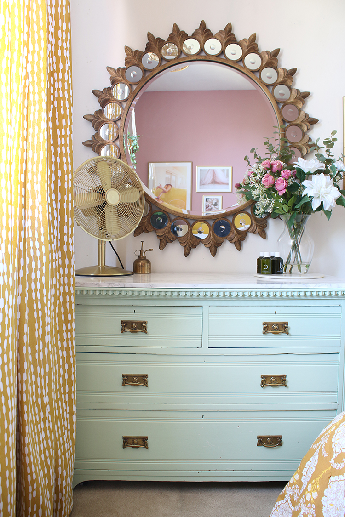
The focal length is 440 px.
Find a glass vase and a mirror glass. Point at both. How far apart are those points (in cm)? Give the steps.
Glass vase: at (296, 245), depth ≈ 173.5 cm
Mirror glass: at (200, 127), depth ≈ 185.6 cm
Gap in the image plane ≈ 63.0 cm
Depth gap = 185.6 - 173.5 = 12.1 cm
Straight-line distance = sqrt(gap in the image plane^2 + depth gap^2) = sqrt(63.0^2 + 12.1^2) = 64.2 cm
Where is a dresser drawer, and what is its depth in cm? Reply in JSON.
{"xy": [207, 381], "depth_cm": 150.9}
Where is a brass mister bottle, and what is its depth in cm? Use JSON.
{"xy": [141, 261], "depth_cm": 174.6}
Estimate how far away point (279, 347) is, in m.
1.519
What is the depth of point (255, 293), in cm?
149.6
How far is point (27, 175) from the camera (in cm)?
121.7
